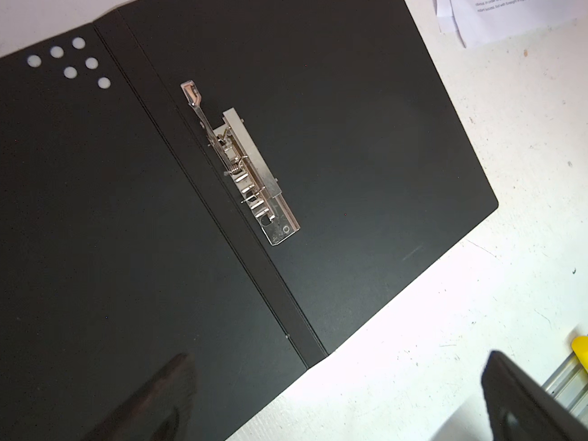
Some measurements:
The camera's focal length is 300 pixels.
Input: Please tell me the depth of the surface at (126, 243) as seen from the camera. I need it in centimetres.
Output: 24.6 centimetres
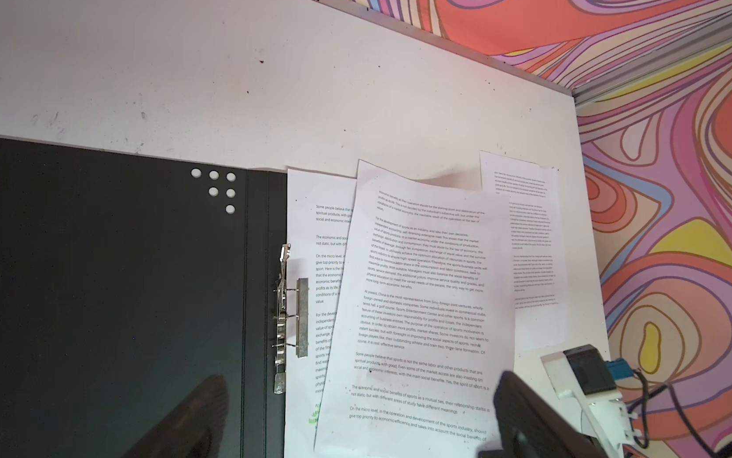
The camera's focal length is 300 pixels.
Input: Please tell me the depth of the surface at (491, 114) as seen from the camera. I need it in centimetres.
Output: 50.5 centimetres
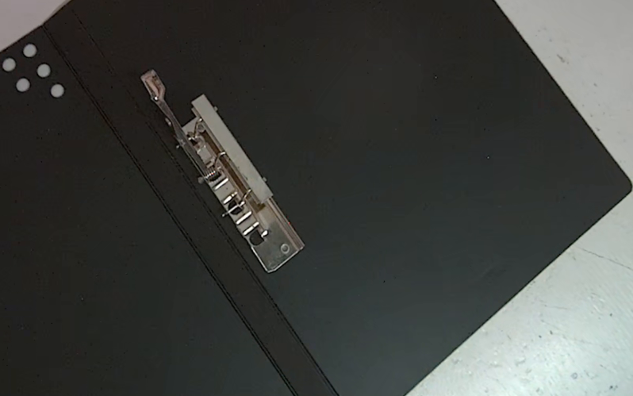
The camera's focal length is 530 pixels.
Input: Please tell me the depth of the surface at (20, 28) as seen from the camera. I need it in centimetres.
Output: 32.1 centimetres
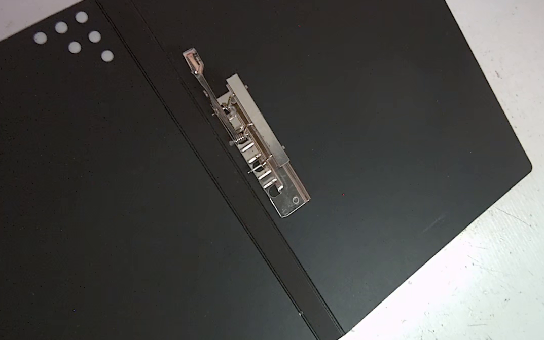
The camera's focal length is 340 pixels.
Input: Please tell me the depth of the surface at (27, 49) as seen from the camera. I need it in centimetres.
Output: 27.2 centimetres
